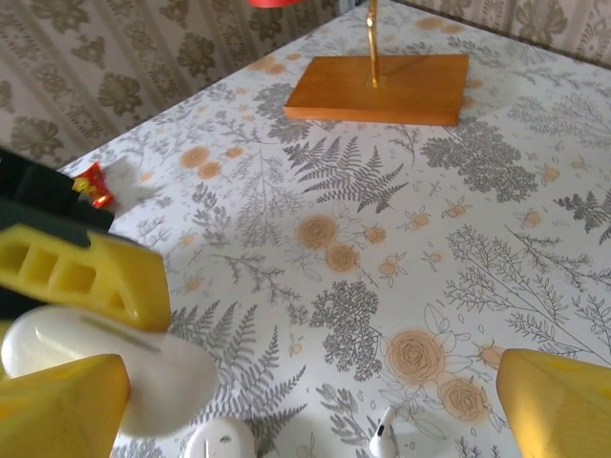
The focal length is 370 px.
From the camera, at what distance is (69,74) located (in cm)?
54.4

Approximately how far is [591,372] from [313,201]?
326 millimetres

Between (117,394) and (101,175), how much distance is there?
0.475 meters

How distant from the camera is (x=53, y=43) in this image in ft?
1.683

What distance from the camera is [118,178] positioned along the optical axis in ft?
1.610

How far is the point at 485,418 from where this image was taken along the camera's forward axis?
0.243 m

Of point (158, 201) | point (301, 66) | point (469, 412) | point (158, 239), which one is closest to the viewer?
point (469, 412)

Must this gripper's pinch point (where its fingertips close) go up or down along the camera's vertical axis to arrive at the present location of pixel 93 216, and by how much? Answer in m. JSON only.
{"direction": "up", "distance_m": 0.041}

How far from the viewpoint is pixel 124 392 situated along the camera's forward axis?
0.307 ft

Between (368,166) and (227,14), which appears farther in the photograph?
(227,14)

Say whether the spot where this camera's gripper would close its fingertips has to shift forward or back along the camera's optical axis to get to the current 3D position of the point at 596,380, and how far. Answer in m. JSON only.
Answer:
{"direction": "back", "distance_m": 0.021}

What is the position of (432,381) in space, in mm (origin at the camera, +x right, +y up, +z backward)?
(89, -109, -264)

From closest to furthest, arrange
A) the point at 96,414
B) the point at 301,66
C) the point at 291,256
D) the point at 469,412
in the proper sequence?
the point at 96,414, the point at 469,412, the point at 291,256, the point at 301,66

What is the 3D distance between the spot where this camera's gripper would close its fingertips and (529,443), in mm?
51

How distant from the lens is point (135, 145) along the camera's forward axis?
53.1 centimetres

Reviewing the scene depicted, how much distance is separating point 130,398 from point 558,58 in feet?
1.835

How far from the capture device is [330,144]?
0.441m

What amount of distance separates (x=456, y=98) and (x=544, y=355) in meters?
0.394

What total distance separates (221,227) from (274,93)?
0.787ft

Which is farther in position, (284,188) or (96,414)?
(284,188)

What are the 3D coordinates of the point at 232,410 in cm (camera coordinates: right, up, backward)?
(-5.7, -13.8, -28.1)

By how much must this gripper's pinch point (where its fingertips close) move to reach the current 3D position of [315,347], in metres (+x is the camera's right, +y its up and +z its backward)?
(0.005, -0.059, -0.203)

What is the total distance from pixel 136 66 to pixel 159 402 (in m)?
0.620

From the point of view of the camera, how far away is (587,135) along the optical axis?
0.369 metres

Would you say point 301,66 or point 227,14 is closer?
point 301,66

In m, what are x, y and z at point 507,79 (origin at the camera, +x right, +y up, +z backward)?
(0.241, 0.180, -0.447)

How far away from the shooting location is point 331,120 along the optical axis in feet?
1.532
